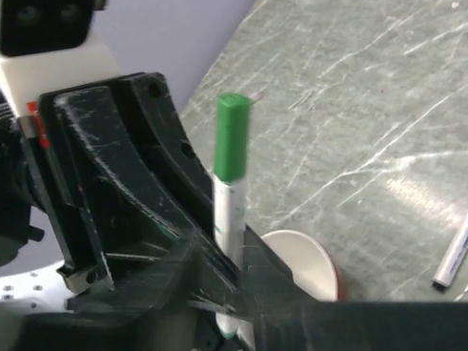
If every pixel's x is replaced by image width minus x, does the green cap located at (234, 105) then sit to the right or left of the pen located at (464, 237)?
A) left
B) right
B
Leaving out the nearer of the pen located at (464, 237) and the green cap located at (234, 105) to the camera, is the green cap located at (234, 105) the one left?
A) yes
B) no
B
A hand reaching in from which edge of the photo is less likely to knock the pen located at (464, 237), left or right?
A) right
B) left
B
